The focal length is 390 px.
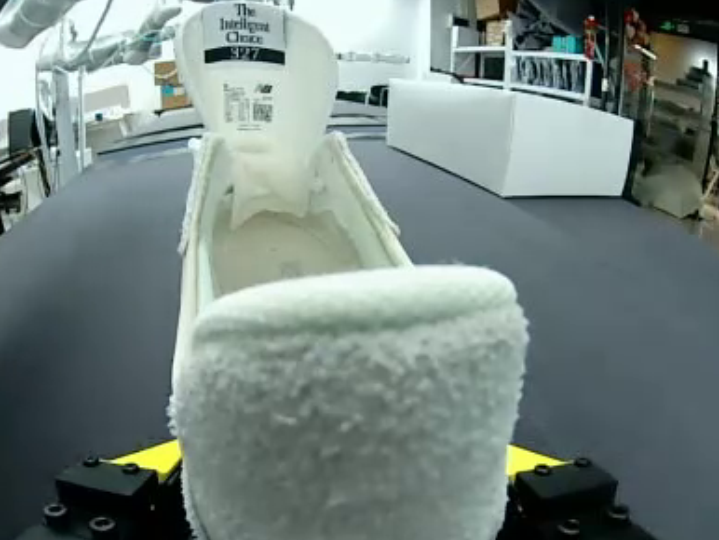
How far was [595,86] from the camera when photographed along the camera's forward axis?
263.5 cm

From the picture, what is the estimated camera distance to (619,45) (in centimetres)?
229.7

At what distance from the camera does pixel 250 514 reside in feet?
0.165

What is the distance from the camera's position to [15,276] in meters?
0.273

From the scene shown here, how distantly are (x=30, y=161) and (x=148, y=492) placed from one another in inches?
95.94

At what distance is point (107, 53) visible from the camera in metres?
1.280

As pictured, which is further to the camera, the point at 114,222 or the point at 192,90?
the point at 114,222

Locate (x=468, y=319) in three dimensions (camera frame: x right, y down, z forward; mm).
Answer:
(16, 7, 57)

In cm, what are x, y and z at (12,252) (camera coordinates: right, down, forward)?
(-40.5, -3.1, 32.5)

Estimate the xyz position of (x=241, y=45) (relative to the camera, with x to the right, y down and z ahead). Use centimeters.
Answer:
(-4.5, -9.0, 13.3)

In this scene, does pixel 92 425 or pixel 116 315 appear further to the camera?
pixel 116 315

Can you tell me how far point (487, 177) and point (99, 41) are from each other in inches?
69.13

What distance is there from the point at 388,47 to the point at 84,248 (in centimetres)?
475.6

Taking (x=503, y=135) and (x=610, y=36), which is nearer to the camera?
(x=503, y=135)

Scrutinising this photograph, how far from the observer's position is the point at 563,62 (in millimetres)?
2834

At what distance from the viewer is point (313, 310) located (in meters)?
0.053

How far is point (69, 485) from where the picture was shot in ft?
0.181

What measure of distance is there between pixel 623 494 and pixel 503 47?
4.495 m

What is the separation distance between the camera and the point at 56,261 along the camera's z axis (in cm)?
30.1

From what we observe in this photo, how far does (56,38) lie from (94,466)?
79.53 inches

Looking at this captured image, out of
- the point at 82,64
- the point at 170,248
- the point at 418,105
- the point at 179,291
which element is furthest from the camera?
the point at 82,64

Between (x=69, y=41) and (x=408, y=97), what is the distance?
1636mm

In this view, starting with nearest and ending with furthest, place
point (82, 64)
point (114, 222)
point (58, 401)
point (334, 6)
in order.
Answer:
point (58, 401) → point (114, 222) → point (82, 64) → point (334, 6)
